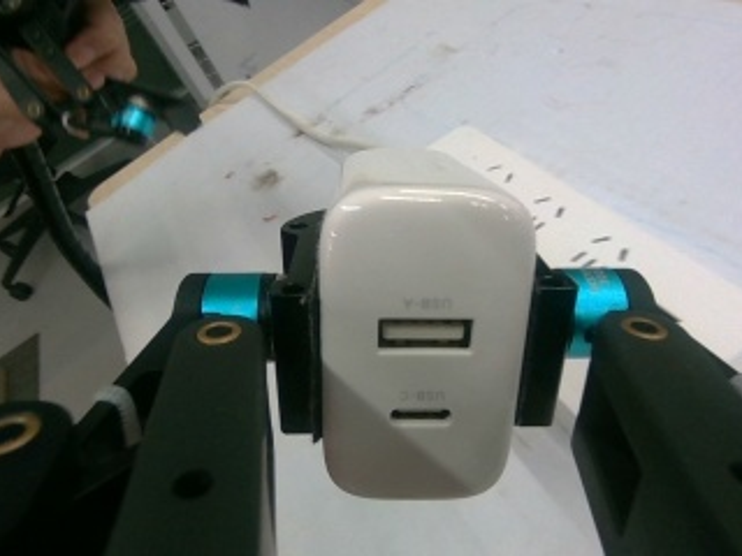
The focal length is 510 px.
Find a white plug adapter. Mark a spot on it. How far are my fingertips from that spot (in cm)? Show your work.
Where the fingertips would meet: at (400, 306), depth ≈ 11.2 cm
White plug adapter: at (427, 237), depth ≈ 7.7 cm
Forward = object depth - fingertip depth = 7.7 - 11.2 = -3.5 cm
Right of the fingertips ≈ 0.1 cm
Down from the fingertips ≈ -1.3 cm
Distance = sqrt(forward^2 + right^2 + down^2) = sqrt((-3.5)^2 + 0.1^2 + (-1.3)^2) = 3.7 cm
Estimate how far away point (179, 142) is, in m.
0.571
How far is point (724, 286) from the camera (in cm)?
20.6
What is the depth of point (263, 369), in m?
0.070
